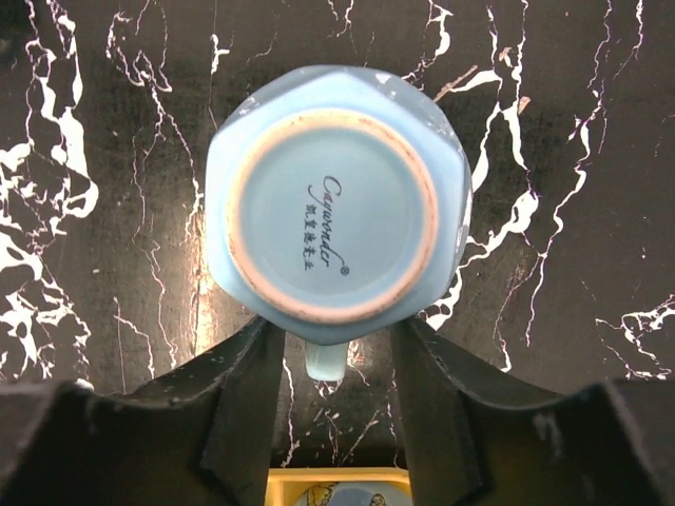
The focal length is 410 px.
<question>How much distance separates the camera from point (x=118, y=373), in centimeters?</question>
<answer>Depth: 22.6 cm.</answer>
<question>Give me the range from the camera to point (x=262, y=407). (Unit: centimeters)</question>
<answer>Depth: 9.7 cm.</answer>
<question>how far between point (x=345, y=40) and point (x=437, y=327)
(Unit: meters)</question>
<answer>My estimate is 0.144 m.</answer>
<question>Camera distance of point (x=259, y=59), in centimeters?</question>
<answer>Depth: 18.5 cm.</answer>
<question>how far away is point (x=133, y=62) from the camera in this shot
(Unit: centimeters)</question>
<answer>Approximately 18.7 cm.</answer>
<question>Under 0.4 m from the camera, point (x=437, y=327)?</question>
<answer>yes</answer>
